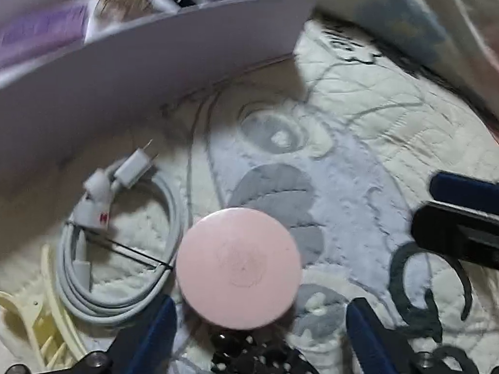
- please estimate depth for the round pink compact near (239,264)
Measure in millimetres. Digits only.
= 113
- What is the depth value of the lilac box, in millimetres? Digits only.
= 93
- Confirm or deny: the round pink compact near (239,264) is wider than 33 millimetres. Yes or no?
= Yes
- Estimate how far from the lens the purple case near (40,33) is. Measure in millimetres. Digits only.
= 142
